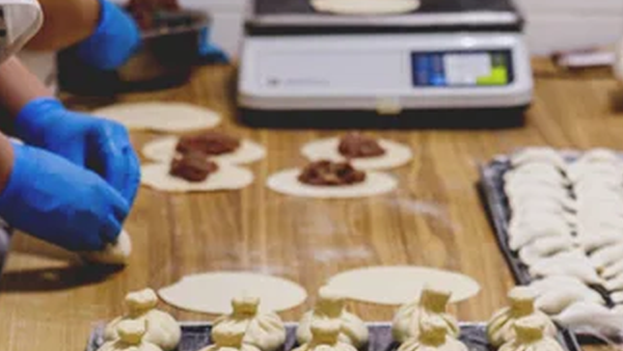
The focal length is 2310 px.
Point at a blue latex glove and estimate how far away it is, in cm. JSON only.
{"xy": [60, 201], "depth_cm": 202.4}
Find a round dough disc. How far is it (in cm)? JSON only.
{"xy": [400, 284], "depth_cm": 205.8}
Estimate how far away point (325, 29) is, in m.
2.539
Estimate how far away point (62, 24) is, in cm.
238.0
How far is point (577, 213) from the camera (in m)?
2.210
